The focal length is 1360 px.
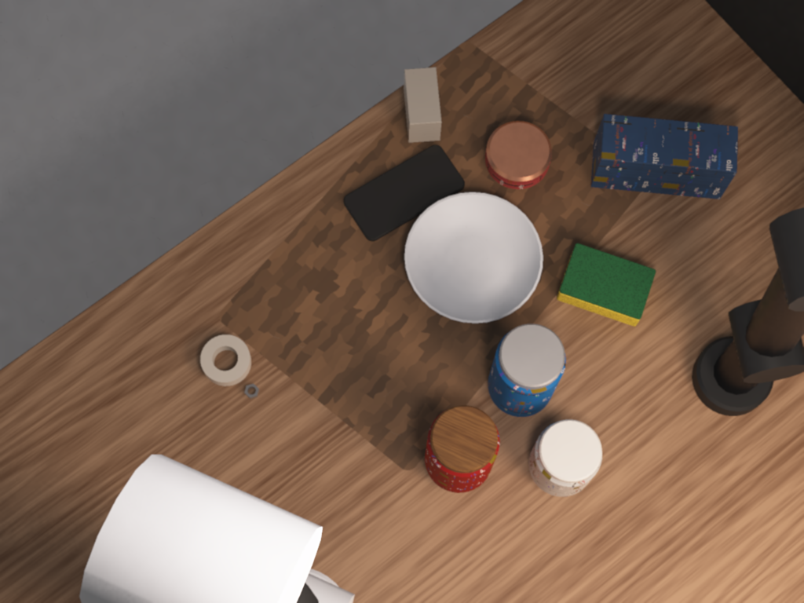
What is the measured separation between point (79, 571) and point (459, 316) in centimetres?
55.4

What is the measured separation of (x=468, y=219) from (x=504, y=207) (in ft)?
0.162

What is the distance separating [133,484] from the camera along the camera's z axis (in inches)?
32.43

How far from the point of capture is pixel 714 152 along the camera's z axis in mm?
1698

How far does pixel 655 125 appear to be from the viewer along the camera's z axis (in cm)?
170.9

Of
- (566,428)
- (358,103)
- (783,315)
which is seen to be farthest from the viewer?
(358,103)

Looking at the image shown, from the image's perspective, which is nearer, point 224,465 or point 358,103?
point 224,465

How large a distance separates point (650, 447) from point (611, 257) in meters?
0.242

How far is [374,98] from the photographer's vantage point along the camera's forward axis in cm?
283.6

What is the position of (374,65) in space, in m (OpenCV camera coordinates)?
(-0.058, -0.495, 2.859)

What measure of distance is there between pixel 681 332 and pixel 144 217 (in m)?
1.365

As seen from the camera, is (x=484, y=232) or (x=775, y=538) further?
(x=484, y=232)

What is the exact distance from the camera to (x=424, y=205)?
176.4cm

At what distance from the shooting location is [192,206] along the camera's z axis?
2.760 m

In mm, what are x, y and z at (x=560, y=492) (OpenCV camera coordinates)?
(189, 229, 1630)

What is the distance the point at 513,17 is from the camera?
1856 millimetres

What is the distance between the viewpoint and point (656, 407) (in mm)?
1696

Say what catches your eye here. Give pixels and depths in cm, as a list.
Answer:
- box (664, 156): 169.6 cm
